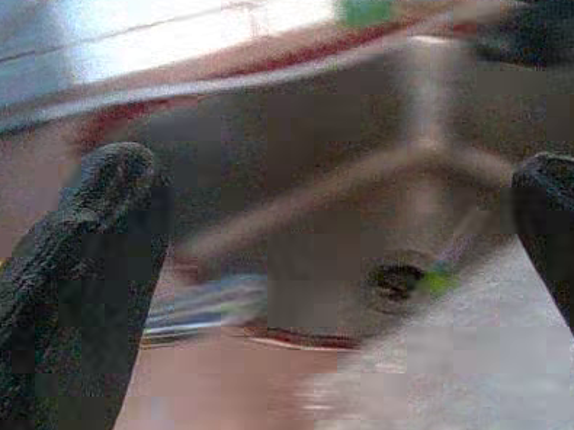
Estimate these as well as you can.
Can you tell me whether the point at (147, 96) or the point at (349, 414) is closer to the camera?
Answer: point at (349, 414)
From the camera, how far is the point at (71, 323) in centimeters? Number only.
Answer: 6.8
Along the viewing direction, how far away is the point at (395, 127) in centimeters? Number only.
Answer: 62.0
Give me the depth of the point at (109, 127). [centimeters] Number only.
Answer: 44.7
